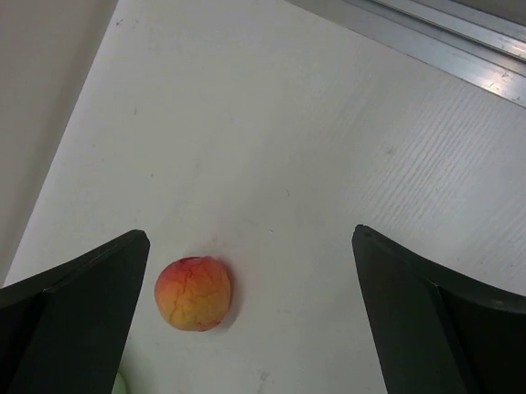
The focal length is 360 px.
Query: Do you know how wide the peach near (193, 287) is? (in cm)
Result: 6.5 cm.
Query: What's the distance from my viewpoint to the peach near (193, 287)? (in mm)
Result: 298 mm.
